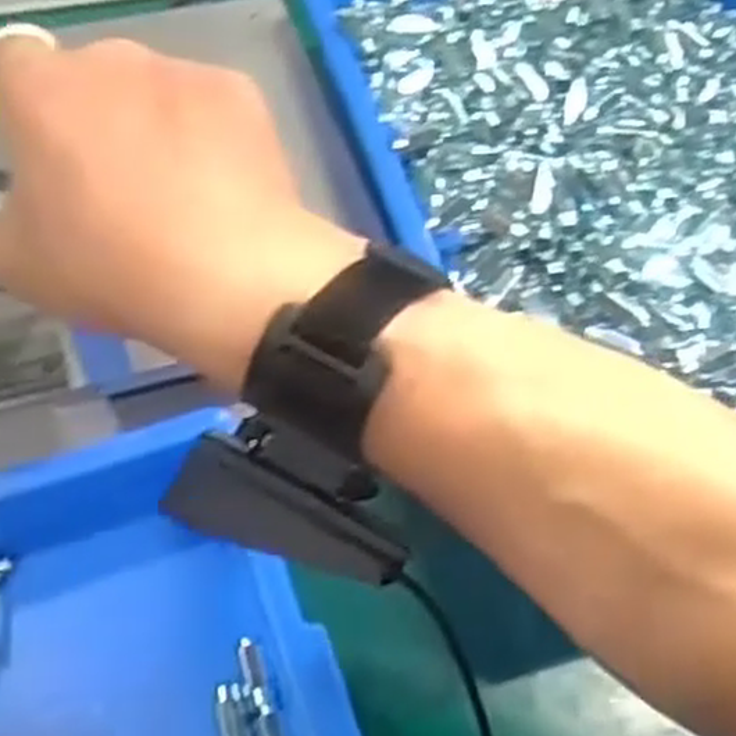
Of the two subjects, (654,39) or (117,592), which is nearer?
(117,592)

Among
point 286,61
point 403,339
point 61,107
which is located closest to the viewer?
point 403,339

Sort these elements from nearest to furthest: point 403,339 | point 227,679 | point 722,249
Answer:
point 403,339 → point 227,679 → point 722,249

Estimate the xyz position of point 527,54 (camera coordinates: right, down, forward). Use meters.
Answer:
(0.077, -0.152, 0.518)

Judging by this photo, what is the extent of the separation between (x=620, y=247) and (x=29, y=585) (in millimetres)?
277

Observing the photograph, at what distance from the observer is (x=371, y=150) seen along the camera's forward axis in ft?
1.652

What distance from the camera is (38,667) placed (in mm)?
422

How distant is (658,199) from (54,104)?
0.263m

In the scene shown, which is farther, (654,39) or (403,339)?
(654,39)

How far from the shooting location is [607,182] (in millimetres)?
477

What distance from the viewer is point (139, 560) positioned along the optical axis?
1.430 ft

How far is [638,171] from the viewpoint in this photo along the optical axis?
0.480m

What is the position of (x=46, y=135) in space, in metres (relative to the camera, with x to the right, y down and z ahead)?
(-0.093, -0.068, 0.329)

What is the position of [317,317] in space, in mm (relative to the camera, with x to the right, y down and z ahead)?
(-13, -13, 289)

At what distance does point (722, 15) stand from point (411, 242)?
23.9cm

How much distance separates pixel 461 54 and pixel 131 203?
0.261 metres

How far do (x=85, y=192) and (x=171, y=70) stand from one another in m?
0.052

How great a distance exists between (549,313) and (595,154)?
0.252 feet

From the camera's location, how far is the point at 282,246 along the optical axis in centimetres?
30.3

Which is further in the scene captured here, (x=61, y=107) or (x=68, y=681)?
(x=68, y=681)

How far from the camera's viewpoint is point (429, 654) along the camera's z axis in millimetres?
433

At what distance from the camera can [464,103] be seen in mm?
510

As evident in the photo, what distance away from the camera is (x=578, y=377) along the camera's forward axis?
0.947 feet
